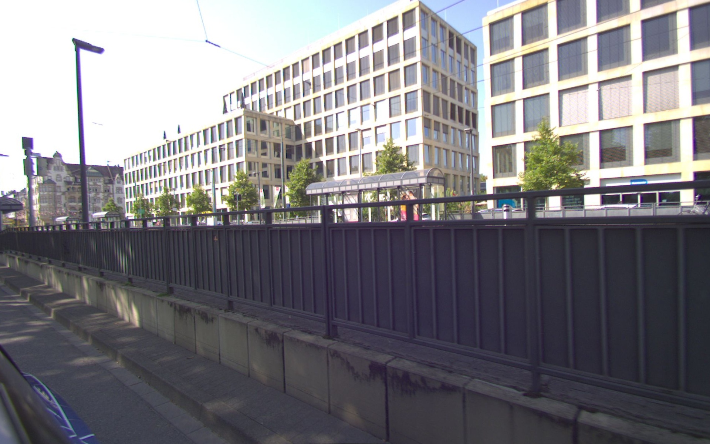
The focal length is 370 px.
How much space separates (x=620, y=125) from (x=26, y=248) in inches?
1403

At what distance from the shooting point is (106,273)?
648 centimetres

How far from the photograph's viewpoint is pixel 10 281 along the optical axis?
32.9 feet

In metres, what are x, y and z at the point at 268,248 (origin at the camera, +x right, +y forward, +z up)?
(-4.00, 18.29, -1.35)

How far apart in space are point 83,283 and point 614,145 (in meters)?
34.2

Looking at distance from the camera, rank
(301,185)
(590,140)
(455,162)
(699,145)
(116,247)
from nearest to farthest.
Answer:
(116,247) → (699,145) → (590,140) → (301,185) → (455,162)

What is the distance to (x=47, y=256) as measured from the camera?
9.30 metres

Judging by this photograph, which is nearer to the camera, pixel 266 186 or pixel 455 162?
pixel 455 162

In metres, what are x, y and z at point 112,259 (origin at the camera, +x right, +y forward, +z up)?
(-3.77, 5.85, -0.59)

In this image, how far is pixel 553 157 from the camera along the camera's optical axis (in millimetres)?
23993

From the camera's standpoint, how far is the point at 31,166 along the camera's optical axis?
12.4 meters

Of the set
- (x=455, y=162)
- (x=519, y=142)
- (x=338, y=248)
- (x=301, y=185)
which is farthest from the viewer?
(x=455, y=162)

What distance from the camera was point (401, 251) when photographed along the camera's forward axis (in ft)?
45.9

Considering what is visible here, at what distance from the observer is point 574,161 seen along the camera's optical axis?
1008 inches

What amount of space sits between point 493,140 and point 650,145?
1148 cm

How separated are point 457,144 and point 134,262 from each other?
6011cm

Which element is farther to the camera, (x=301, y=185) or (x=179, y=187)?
(x=179, y=187)

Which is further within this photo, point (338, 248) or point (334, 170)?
point (334, 170)

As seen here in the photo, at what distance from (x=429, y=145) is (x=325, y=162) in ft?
63.3

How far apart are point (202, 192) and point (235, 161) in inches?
305

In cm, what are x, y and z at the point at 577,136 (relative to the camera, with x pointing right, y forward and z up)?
(1867, 3017, 671)

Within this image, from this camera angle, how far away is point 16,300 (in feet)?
25.9

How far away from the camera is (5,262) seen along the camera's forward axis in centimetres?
1365
